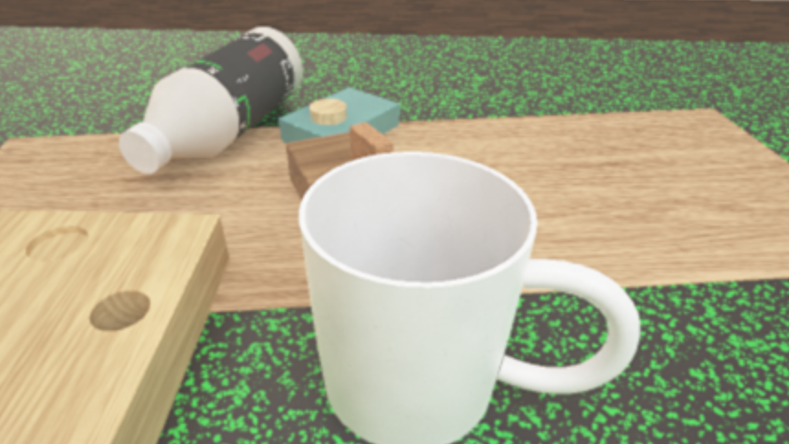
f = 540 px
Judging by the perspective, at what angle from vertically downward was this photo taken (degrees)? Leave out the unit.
55
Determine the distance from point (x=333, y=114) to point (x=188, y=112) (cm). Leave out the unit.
10.3
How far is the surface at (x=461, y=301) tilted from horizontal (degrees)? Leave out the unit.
89
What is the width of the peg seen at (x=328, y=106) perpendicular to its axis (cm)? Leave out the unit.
2.8
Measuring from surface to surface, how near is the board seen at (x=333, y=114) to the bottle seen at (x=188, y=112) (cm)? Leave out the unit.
1.7
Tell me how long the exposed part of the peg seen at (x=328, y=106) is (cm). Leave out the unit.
0.9
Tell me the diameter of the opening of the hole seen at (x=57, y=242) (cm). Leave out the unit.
2.9
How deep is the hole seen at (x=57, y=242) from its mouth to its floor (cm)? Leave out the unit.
0.5
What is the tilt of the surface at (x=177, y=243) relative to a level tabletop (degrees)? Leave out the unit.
0
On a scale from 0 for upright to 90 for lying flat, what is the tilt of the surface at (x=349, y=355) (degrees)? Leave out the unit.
2
